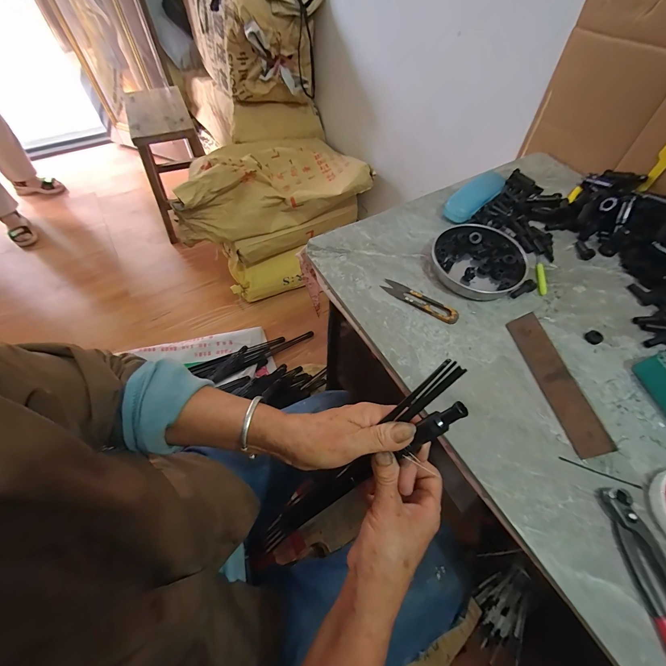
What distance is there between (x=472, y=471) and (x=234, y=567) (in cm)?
29.2

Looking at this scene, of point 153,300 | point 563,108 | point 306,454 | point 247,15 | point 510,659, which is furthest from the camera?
point 153,300

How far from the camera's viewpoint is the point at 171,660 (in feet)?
0.644

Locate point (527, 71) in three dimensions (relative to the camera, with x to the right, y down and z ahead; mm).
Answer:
(787, -1057, 1250)

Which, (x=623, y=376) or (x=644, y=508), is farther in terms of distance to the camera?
(x=623, y=376)

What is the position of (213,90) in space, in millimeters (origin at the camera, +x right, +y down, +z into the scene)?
(-576, -1162, 1486)

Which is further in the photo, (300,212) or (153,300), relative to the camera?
(153,300)

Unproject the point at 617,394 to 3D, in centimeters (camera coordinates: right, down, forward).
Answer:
(36.3, 7.8, 39.5)

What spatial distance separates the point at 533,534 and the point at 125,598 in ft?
1.158

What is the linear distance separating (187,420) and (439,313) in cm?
34.2

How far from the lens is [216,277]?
1498 millimetres

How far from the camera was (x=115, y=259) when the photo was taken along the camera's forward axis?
5.294 feet

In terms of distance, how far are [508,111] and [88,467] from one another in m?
1.722

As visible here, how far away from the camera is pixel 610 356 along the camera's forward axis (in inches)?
16.58

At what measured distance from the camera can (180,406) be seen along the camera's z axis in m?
0.297

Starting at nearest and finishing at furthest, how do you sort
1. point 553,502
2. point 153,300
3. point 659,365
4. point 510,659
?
1. point 553,502
2. point 659,365
3. point 510,659
4. point 153,300

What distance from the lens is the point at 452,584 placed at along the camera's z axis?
404mm

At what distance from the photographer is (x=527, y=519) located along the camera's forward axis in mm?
318

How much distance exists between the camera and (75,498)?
17.7 centimetres

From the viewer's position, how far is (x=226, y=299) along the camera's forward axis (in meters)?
1.428

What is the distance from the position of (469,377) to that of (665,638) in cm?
26.9

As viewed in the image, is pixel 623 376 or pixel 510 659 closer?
pixel 623 376

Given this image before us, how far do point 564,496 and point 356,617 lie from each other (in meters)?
0.250
